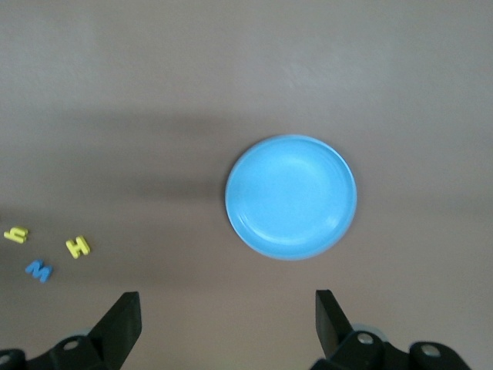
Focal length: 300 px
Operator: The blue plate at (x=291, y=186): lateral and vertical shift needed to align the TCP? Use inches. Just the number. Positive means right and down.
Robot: (3.2, -0.9)
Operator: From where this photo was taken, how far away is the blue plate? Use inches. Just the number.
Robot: 18.3
